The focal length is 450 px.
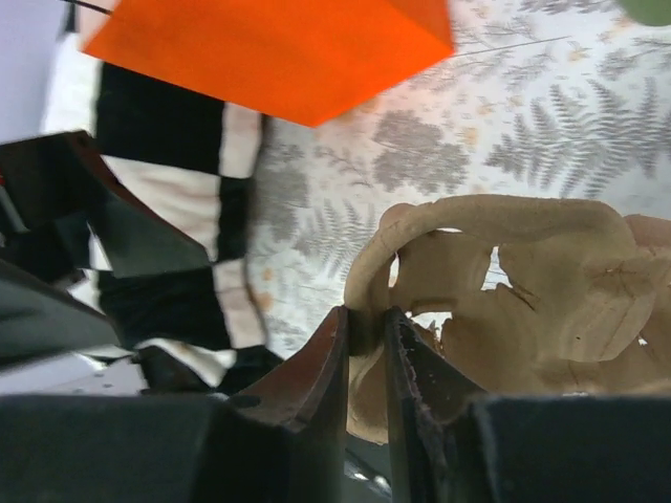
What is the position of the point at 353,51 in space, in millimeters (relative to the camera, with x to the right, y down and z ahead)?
(18, -188, 428)

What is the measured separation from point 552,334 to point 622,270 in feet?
0.114

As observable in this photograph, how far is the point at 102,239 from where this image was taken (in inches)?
12.31

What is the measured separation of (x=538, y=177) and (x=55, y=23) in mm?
712

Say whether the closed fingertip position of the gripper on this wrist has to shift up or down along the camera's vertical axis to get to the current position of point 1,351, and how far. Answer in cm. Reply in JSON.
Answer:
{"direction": "down", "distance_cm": 2.9}

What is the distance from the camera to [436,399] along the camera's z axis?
0.237 feet

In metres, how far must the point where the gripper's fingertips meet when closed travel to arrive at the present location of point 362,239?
0.382

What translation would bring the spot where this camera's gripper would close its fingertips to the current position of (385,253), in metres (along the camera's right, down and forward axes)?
(0.005, -0.019, -0.005)

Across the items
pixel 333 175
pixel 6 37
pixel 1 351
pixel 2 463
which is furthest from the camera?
pixel 6 37

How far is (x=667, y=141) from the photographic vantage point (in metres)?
0.320

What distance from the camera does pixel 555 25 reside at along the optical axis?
1.246 feet

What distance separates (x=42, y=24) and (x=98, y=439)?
836mm

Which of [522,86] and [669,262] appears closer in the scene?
[669,262]

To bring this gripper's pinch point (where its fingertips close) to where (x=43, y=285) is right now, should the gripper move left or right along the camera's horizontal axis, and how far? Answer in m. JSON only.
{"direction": "left", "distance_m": 0.146}

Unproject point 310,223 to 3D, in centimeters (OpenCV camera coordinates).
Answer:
(-3.1, -3.6, 59.1)

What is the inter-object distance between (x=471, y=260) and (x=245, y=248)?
0.538 metres

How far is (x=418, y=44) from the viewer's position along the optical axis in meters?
0.428

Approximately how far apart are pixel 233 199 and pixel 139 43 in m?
0.262

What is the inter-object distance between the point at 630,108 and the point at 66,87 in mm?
638

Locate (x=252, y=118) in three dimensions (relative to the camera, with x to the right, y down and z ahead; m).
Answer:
(-0.109, -0.175, 0.610)

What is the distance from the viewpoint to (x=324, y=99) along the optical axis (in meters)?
0.515

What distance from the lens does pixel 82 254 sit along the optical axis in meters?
0.311

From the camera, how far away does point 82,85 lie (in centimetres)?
58.6

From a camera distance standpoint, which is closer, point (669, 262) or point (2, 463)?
point (2, 463)

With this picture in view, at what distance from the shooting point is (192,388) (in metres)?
0.591

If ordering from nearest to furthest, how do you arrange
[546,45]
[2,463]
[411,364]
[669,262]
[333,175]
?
[2,463], [411,364], [669,262], [546,45], [333,175]

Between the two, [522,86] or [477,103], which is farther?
[477,103]
